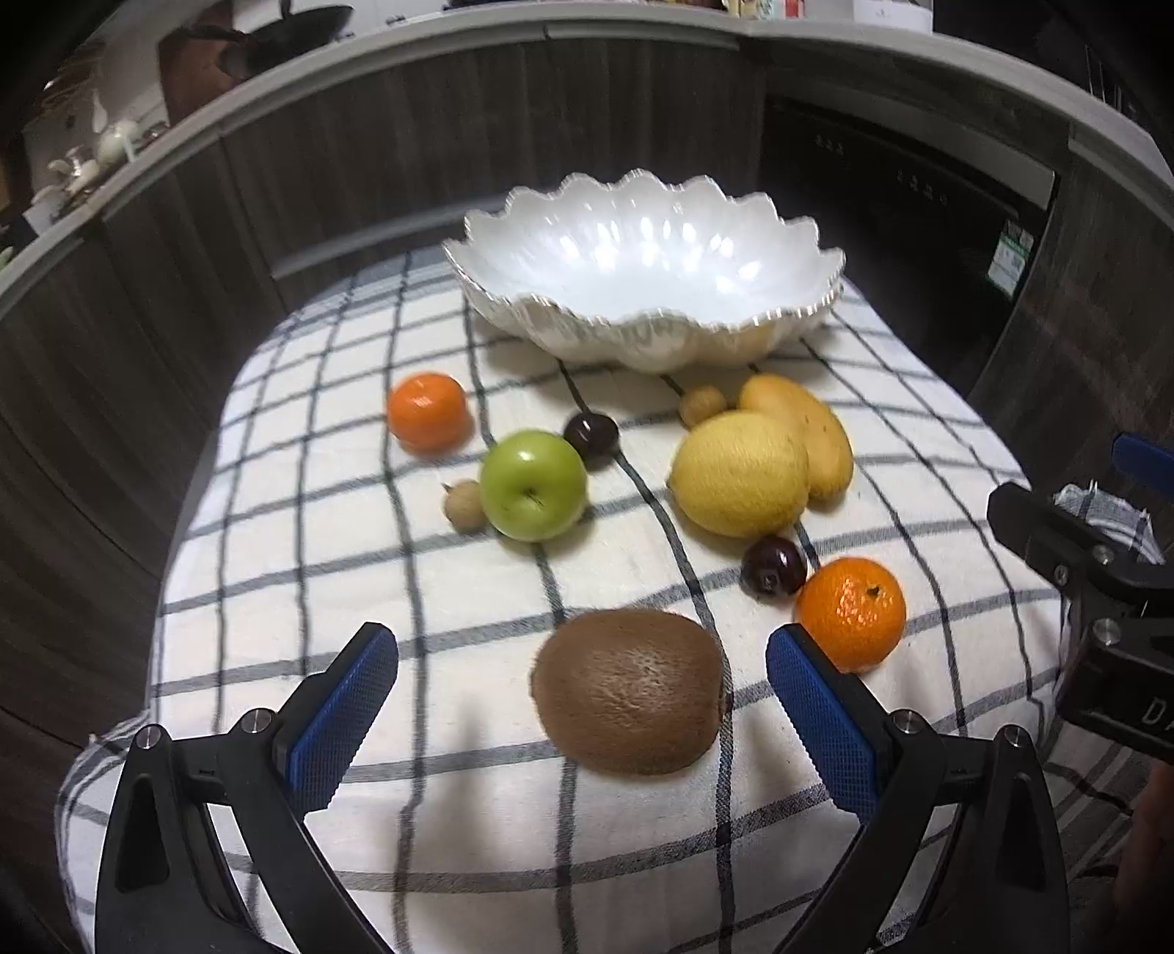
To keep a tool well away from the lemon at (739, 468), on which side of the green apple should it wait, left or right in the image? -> Left.
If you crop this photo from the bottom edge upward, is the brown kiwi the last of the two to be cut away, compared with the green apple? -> No.
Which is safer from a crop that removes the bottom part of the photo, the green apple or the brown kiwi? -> The green apple.
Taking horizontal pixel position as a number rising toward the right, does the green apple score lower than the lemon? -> Yes.
